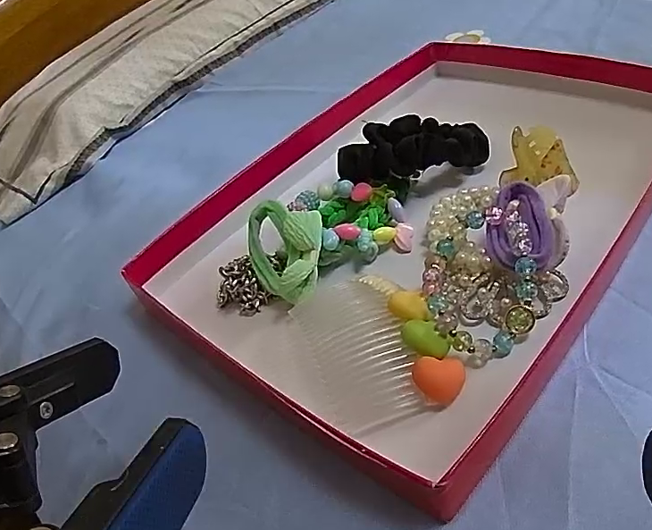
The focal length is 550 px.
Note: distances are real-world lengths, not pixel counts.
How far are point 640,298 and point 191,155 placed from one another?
35.8cm

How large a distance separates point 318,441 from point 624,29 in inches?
15.68

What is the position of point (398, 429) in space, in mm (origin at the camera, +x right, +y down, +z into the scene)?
(25, 60, 194)

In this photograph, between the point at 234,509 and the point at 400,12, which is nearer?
the point at 234,509

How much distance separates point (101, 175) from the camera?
0.483 meters

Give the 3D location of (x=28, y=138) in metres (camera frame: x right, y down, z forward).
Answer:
(-0.338, -0.137, 0.539)

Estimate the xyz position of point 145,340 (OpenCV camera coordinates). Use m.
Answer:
(-0.097, 0.039, 0.280)

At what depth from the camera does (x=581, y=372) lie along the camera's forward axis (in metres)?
0.184

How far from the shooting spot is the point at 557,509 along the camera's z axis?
149 mm

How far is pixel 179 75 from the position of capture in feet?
1.888

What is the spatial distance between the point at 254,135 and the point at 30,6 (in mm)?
656

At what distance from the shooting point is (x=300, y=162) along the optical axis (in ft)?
1.140

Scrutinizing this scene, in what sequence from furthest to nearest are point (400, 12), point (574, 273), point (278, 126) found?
point (400, 12) → point (278, 126) → point (574, 273)

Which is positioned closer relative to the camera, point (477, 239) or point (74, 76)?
point (477, 239)

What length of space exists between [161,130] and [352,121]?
0.236m

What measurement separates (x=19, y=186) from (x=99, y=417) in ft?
1.194

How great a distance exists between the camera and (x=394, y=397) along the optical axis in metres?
0.203

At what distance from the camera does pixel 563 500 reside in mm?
151

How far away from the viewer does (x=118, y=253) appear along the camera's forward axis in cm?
35.9

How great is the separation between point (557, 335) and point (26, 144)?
57.4 cm

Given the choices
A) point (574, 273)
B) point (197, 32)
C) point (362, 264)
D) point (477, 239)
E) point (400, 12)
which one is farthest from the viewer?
point (197, 32)

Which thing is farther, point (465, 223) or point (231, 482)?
point (465, 223)

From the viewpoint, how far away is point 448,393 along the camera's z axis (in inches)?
7.53
